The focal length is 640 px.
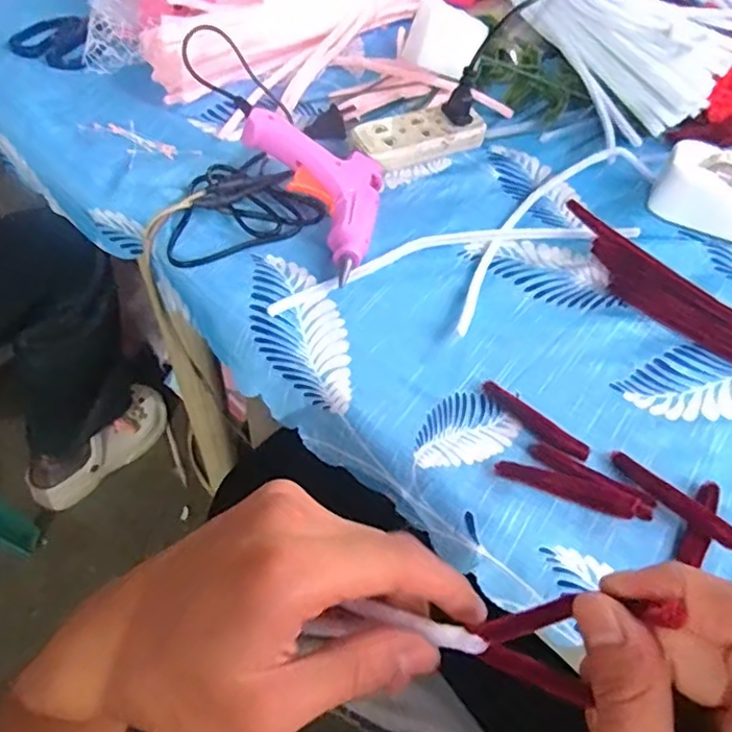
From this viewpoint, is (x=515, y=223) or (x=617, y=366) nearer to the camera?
(x=617, y=366)

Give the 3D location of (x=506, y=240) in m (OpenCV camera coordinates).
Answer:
(0.105, -0.094, 0.476)

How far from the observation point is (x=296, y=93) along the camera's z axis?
536 mm

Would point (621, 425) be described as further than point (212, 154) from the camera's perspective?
No

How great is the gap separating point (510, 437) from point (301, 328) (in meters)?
0.148

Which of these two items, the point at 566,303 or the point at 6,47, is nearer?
the point at 566,303

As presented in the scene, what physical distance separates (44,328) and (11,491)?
469mm

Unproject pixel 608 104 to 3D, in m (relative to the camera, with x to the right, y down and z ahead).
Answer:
(0.207, -0.223, 0.541)

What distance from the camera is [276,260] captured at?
0.447m

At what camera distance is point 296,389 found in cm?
40.2

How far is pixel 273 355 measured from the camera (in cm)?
40.7

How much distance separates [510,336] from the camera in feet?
1.395

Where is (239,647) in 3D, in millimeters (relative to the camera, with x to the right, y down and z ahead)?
(-41, 90, 204)

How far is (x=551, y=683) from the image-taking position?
8.32 inches

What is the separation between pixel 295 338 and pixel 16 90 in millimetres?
364

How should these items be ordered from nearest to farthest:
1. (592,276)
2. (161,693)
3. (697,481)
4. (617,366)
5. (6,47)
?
1. (161,693)
2. (697,481)
3. (617,366)
4. (592,276)
5. (6,47)

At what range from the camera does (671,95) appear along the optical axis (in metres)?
0.523

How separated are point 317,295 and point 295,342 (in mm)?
42

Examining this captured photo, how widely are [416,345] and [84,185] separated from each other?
11.16 inches

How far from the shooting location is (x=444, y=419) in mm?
384

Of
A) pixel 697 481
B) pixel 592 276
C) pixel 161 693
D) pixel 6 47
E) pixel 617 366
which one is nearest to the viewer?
pixel 161 693

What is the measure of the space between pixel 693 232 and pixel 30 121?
54.6 cm

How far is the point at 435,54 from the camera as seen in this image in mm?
507
